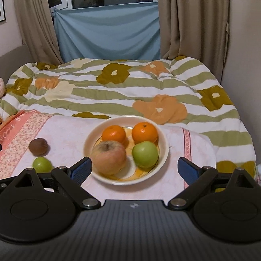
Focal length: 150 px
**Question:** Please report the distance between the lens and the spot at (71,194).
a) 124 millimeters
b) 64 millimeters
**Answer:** b) 64 millimeters

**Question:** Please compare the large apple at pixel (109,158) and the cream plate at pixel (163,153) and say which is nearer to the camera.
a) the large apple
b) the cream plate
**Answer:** a) the large apple

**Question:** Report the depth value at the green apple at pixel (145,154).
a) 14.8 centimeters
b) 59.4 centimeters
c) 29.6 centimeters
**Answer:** c) 29.6 centimeters

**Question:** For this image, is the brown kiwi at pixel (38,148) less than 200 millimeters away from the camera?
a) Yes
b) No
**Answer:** b) No

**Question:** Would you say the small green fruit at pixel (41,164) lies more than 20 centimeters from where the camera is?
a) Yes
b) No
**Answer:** a) Yes

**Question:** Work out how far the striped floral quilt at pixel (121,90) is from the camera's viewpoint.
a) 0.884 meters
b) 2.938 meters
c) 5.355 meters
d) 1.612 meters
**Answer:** a) 0.884 meters

